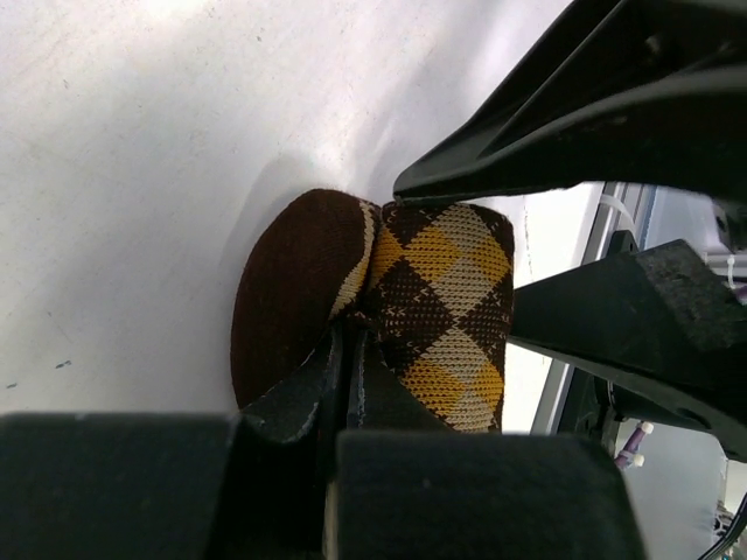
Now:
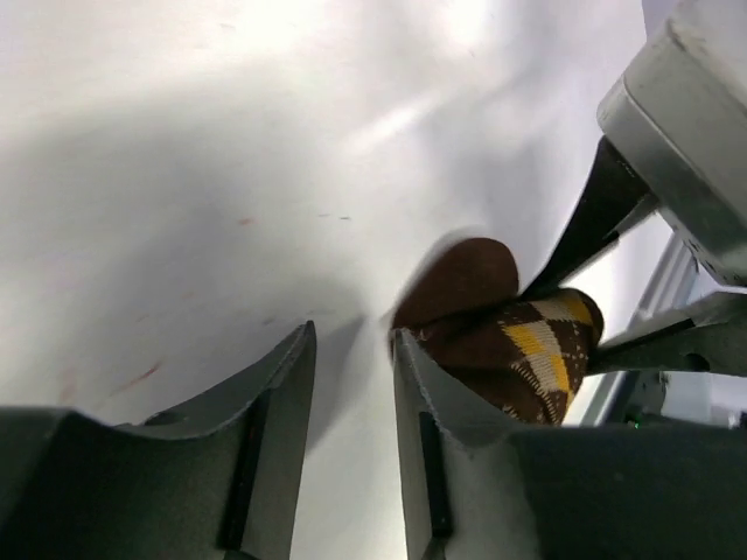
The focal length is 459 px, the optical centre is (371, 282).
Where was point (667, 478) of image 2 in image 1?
on the gripper
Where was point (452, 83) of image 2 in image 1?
[198, 49]
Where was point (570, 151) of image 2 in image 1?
[456, 48]
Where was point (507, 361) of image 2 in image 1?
moved
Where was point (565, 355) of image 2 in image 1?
moved
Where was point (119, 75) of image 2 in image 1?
out of view
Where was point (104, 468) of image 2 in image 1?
on the gripper
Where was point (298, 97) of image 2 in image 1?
out of view
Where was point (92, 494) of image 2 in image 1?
on the gripper
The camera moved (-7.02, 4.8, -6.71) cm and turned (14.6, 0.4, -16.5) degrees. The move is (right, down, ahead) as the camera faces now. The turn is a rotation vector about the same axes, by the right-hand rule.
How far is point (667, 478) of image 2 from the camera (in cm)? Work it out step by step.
Same point in image 1: it moves with the camera, so can't triangulate
Depth by eye: about 3.0 cm
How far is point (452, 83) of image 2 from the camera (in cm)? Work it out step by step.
Same point in image 1: (198, 49)
Lens distortion: small
With the camera's turn undone = (198, 49) rotated by (-14.6, -0.4, 16.5) degrees = (262, 145)
Shift in x = 262 - 452 = -190 px
Pixels from centre = 262 - 371 = -109 px
Depth = (focal length * move right - pixels from centre * move ahead) / shift = (459 * (-7.02) - (-109) * (-6.71)) / (-190) = (-3222.18 - 731.39) / (-190) = -3953.57 / (-190) = 20.8 cm
